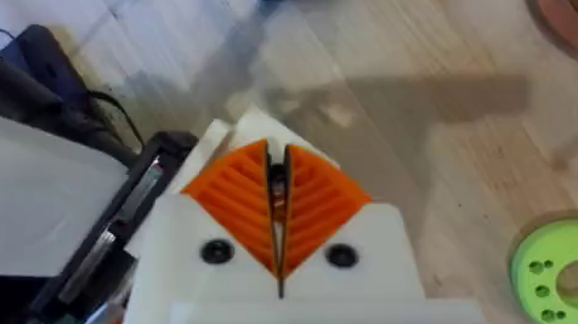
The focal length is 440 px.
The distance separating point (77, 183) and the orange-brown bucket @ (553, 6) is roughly 30.1 cm.
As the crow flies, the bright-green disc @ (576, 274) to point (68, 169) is 37.3 cm.
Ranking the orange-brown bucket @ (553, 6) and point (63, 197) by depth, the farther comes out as the orange-brown bucket @ (553, 6).
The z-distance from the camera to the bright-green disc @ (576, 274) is 36.0 cm.
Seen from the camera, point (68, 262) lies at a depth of 18.5 cm.
